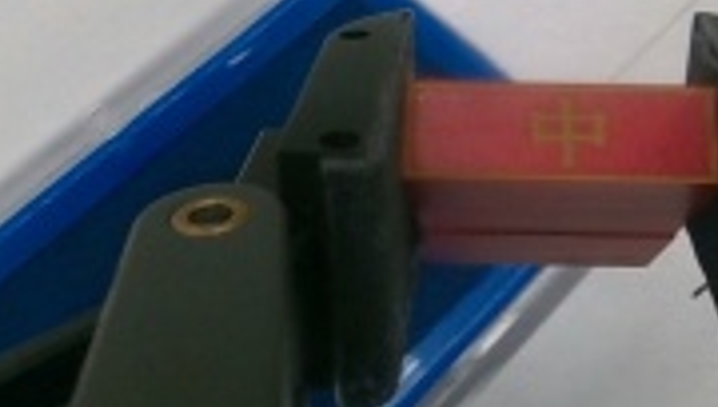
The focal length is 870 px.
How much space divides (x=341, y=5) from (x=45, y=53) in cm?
7.1

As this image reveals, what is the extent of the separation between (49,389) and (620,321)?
0.423ft

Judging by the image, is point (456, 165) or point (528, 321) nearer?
point (456, 165)

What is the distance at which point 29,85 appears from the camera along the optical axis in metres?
0.211

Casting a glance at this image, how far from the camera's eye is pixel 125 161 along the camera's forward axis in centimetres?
18.4

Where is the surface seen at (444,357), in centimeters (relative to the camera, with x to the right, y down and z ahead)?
(1.7, 2.9, 16.3)

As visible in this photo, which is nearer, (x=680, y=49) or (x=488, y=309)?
(x=488, y=309)

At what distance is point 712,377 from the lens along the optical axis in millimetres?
173

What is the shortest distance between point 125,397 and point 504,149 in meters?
0.050

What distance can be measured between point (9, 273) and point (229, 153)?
0.154ft

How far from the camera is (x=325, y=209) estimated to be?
82 mm

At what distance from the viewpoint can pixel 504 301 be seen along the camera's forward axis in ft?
0.549

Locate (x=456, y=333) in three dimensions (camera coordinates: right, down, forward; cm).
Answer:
(1.9, 2.5, 16.5)

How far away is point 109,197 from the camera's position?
0.602ft

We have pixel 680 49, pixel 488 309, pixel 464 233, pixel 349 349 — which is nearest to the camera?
pixel 349 349

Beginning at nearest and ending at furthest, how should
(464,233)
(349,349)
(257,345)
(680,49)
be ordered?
(257,345) → (349,349) → (464,233) → (680,49)

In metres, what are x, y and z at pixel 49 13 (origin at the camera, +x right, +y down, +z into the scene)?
(-0.072, -0.046, 0.218)

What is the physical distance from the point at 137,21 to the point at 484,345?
11.5cm

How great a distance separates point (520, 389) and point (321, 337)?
98 mm

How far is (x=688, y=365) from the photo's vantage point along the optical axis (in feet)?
0.571

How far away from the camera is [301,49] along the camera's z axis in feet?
0.631

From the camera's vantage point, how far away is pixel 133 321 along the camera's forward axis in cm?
6.8

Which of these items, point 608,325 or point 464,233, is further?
point 608,325
